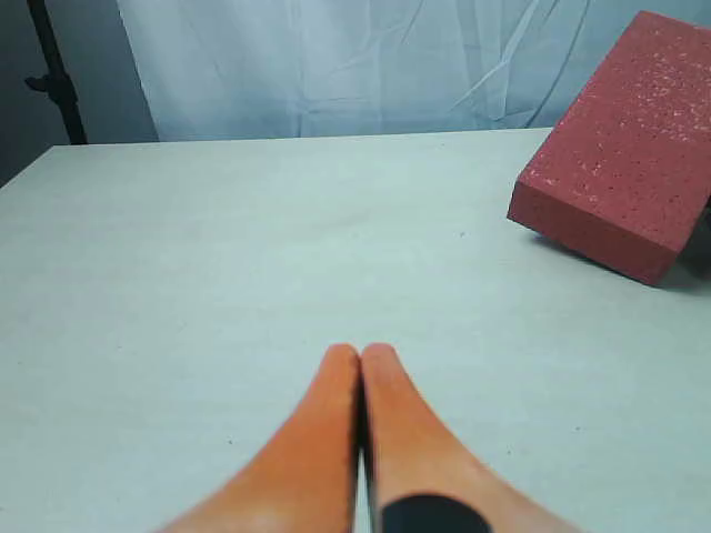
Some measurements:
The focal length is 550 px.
1. Please give distance of the bare table at (223,245) from point (112,74). (Unit: cm)
37.7
2. Tell me how far into the scene point (193,245) sits, measured from the camera. (Unit: cm)
48.3
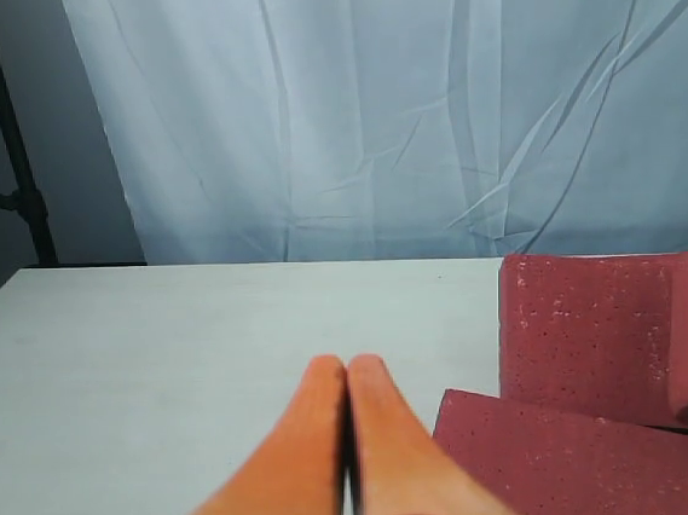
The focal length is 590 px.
3. Please give distance of point (485,452) from the pale curtain at (379,103). (Unit: cm)
39.1
4. Tell me how far into the scene point (35,328) sits, measured from the camera. (Unit: cm)
59.6
